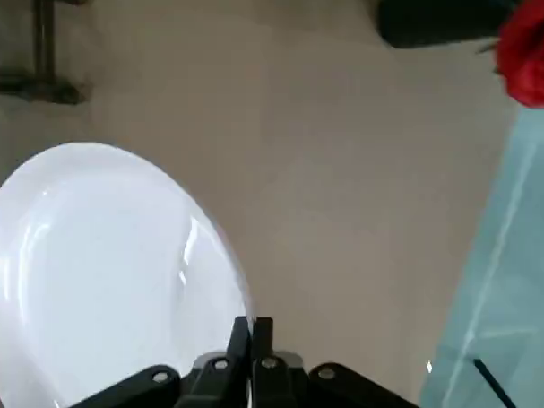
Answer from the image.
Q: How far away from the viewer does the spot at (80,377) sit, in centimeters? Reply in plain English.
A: The spot at (80,377) lies at roughly 19.6 cm from the camera.
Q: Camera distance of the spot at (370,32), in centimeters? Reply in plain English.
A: From the lens, the spot at (370,32) is about 48.7 cm away.
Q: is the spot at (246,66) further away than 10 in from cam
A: yes
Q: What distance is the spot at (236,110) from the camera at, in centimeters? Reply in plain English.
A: The spot at (236,110) sits 47.2 cm from the camera.
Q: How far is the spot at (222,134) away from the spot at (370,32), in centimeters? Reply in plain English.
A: The estimated distance from the spot at (370,32) to the spot at (222,134) is 25.2 cm.
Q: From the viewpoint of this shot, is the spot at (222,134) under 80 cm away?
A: yes
